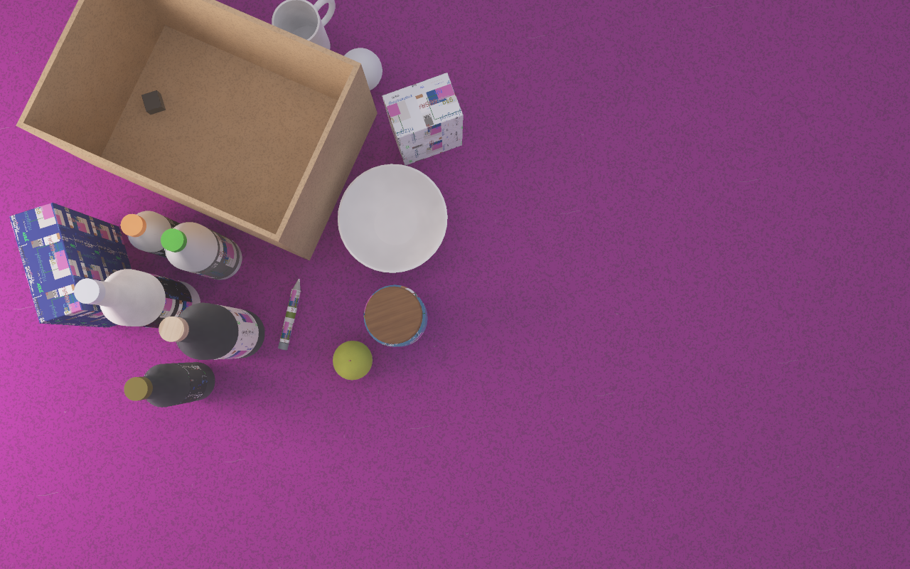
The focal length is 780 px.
Out of the box at pixel x=66, y=260 and the marker at pixel x=290, y=316, closest to the camera is the box.
Out of the bowl at pixel x=392, y=218 and the point at x=84, y=27, closest to the camera is the point at x=84, y=27.
In camera coordinates, the jar at pixel x=395, y=316 has a depth of 1108 mm.
The camera sees the point at x=225, y=335 at a depth of 1030 mm.
From the lens, the point at x=178, y=388 is about 1070 mm away.
The depth of the point at x=142, y=107 is 1251 mm.
The camera sees the point at x=79, y=274 at a depth of 1044 mm.
The point at x=340, y=157 appears at a camera distance of 1142 mm.
